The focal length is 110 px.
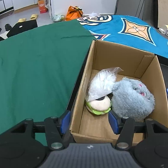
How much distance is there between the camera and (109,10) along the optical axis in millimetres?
1393

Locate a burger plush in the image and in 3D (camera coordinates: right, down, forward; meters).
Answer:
[99, 105], at (0.028, 0.041, 0.210)

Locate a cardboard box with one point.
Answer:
[123,55]

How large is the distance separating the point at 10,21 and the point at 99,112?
91.60 inches

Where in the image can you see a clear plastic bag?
[103,81]

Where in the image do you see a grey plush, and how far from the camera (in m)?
(133,99), 0.180 m

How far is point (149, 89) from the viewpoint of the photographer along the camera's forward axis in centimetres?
22.2

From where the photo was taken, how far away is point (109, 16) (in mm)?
530

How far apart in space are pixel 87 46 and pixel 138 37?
0.831ft

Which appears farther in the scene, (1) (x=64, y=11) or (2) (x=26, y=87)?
(1) (x=64, y=11)

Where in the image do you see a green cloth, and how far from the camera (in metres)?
[22, 69], 0.325 metres

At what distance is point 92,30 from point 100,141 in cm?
43.9

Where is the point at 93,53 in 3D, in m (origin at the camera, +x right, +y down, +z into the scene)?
(0.022, -0.068, 0.250)

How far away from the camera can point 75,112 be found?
14.6 centimetres

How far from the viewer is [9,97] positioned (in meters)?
0.27

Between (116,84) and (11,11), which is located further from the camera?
(11,11)

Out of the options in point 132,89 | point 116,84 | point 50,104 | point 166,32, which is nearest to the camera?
point 132,89

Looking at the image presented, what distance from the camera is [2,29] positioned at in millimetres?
1428

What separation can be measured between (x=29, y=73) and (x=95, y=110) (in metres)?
0.23

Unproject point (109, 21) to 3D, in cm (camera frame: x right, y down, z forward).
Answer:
(12.7, -31.4, 49.5)

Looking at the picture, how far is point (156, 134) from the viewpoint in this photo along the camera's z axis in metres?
0.06

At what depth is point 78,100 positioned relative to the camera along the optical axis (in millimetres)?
156
